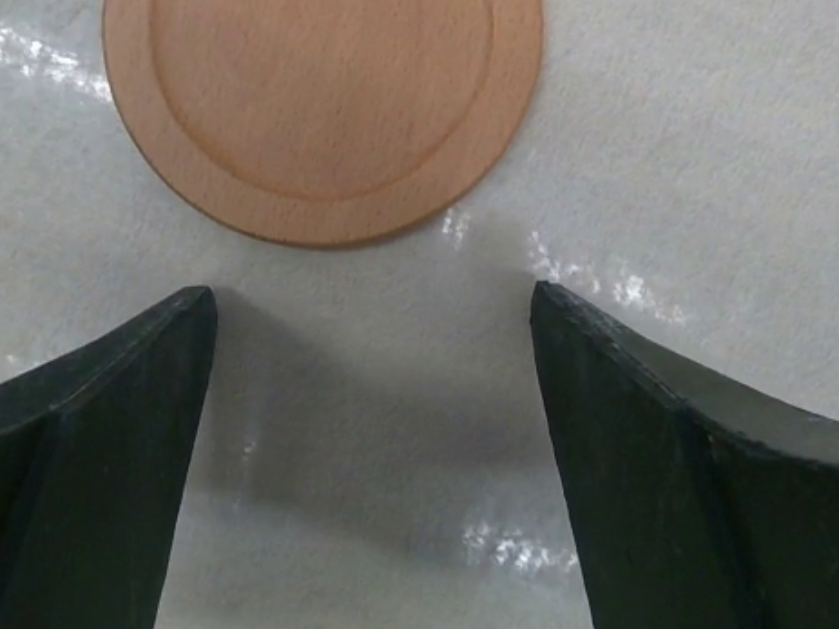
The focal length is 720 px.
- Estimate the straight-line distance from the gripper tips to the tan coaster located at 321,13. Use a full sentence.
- Measured from the fingertips, the tan coaster located at 321,13 is 6.0 cm away.
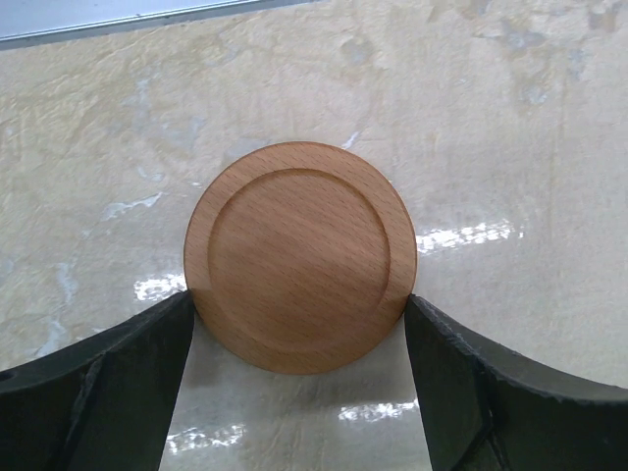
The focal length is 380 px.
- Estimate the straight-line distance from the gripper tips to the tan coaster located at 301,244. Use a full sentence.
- Measured from the fingertips, the tan coaster located at 301,244 is 2.2 cm away.
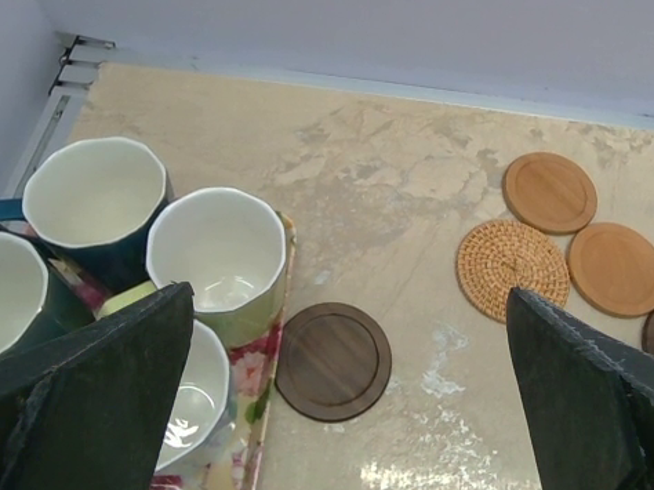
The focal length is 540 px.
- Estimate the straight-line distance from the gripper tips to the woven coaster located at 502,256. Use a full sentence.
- Measured from the fingertips, the woven coaster located at 502,256 is 34.1 cm away.
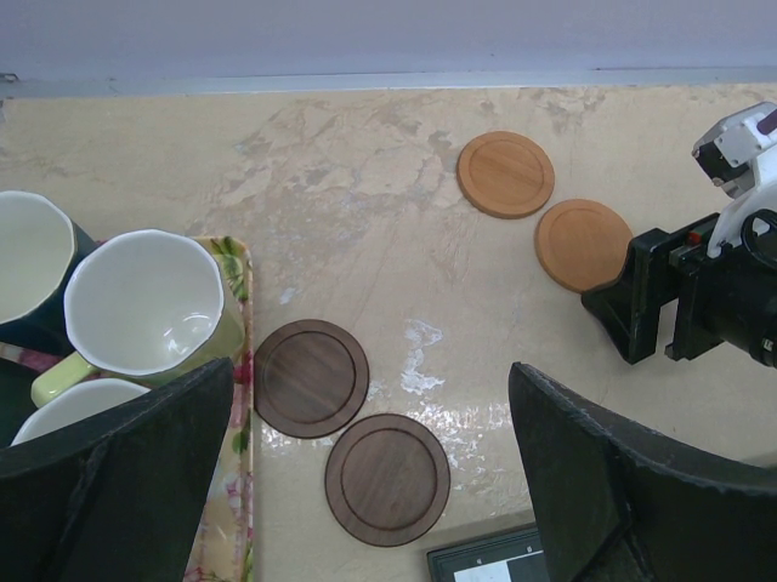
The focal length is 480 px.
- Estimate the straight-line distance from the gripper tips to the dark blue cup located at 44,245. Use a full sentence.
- Measured from the fingertips, the dark blue cup located at 44,245 is 23.4 cm away.
